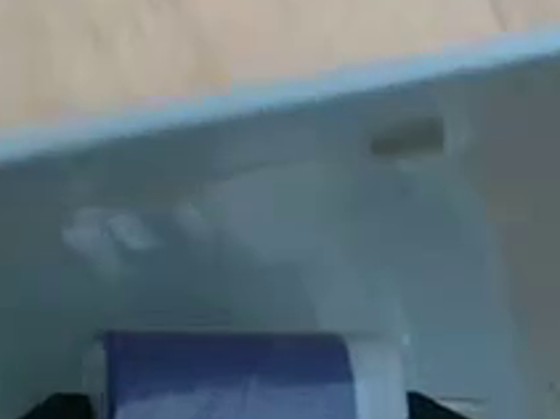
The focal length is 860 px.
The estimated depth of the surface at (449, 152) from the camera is 5.8 inches.
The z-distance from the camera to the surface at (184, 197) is 5.2 inches.
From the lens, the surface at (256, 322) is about 5.3 inches away.
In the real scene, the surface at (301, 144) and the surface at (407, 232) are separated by 0.9 inches, point to point.
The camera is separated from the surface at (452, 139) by 5.8 inches.
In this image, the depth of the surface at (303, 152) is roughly 5.5 inches.
